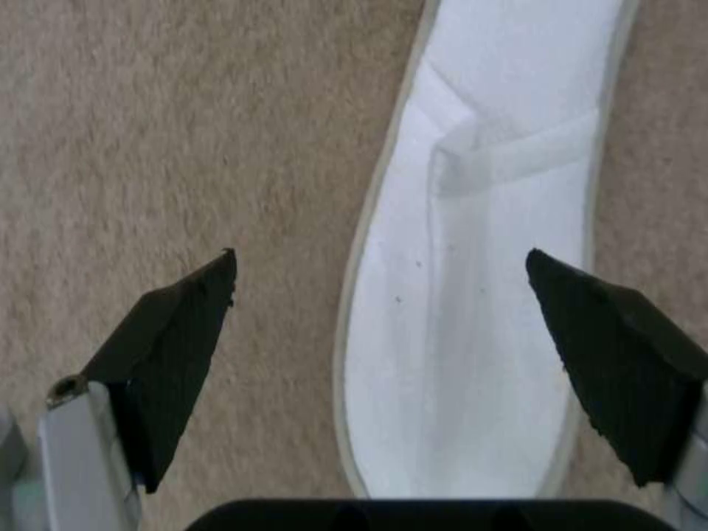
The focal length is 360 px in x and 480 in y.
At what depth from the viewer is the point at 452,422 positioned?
16.3 cm

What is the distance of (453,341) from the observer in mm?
163

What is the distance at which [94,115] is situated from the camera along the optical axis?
0.197 metres

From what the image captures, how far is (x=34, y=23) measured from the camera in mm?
205

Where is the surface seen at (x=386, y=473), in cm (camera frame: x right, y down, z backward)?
(1.5, 7.4, -16.8)

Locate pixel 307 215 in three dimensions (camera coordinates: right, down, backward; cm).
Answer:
(-2.3, -1.8, -17.4)

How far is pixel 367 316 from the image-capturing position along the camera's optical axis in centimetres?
17.0

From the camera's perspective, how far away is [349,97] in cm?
17.2

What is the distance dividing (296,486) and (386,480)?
0.044m

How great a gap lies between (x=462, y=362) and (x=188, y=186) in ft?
0.500

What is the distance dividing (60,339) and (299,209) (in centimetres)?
14.9

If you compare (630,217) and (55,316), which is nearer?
(630,217)

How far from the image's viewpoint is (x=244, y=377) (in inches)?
7.03

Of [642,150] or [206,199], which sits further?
[206,199]

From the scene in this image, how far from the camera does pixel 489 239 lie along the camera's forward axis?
16.4cm

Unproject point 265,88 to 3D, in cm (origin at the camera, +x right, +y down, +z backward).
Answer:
(-4.5, -6.7, -17.9)

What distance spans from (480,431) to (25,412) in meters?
0.250

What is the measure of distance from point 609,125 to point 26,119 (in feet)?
1.000

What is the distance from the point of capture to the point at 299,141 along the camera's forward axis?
0.576 ft

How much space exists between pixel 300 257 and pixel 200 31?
0.106 m

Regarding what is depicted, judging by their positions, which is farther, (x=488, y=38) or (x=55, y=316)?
(x=55, y=316)
